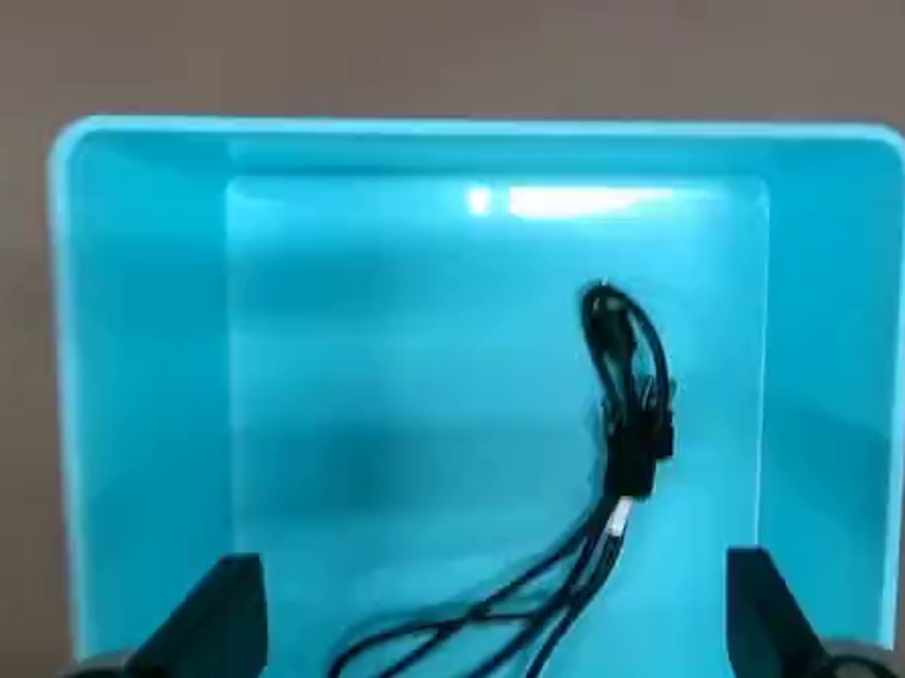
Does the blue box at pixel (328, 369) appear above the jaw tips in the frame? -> yes
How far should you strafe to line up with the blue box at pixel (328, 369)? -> left: 8.0 cm
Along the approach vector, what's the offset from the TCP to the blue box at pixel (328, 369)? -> approx. 16.6 cm
